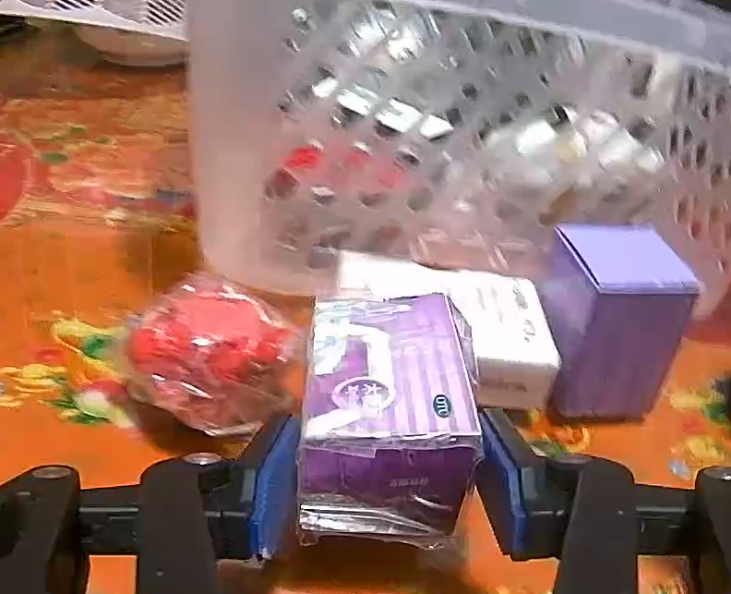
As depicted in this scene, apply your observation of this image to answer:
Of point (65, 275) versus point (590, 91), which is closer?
point (590, 91)

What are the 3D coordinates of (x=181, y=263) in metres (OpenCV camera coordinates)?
(-0.074, -0.013, 0.271)

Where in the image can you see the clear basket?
[478,115]

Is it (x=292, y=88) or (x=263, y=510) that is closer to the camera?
(x=263, y=510)

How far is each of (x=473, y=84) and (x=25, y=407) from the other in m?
0.169

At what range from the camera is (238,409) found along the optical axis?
181 mm

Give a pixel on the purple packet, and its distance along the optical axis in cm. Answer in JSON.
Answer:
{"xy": [386, 406], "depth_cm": 13.5}

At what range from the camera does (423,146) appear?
21.8cm

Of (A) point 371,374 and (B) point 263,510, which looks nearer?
(B) point 263,510

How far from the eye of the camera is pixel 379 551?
0.171 meters

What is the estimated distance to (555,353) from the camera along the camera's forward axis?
0.663ft

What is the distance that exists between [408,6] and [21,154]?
24.8cm

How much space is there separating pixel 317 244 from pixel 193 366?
3.16 inches

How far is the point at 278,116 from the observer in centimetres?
20.8

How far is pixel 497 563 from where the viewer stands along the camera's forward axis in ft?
0.565

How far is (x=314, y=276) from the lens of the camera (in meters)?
0.248

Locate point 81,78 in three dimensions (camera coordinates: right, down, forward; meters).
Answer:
(-0.205, -0.155, 0.448)

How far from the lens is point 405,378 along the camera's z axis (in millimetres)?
143

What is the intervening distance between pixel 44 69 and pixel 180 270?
0.981ft
